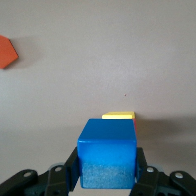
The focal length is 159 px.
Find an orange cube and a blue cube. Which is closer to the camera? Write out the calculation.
Orange cube: at (1, 51), depth ≈ 29.6 cm
Blue cube: at (106, 151), depth ≈ 13.6 cm
Compare the depths: 13.6 < 29.6
Answer: blue cube
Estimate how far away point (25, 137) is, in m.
0.342
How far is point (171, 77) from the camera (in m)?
0.285
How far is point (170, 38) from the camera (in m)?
0.283
